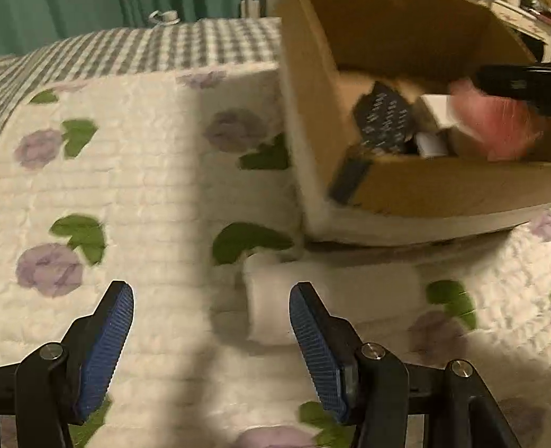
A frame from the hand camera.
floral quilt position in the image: (143, 182)
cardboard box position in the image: (397, 18)
